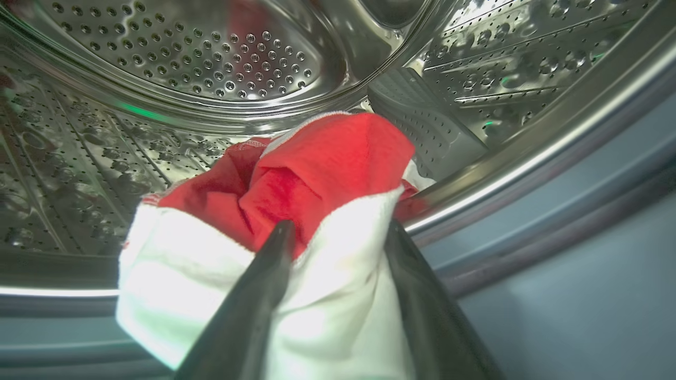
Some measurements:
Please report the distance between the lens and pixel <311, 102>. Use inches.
I'd estimate 14.2 inches.

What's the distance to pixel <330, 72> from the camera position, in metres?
It's about 0.343 metres away.

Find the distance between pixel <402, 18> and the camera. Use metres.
Its depth is about 0.296 metres.

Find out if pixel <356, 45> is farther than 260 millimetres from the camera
yes

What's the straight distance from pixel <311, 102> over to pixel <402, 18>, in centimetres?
I get 15.0 centimetres.

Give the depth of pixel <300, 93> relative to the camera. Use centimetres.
Looks like 34.9 centimetres.

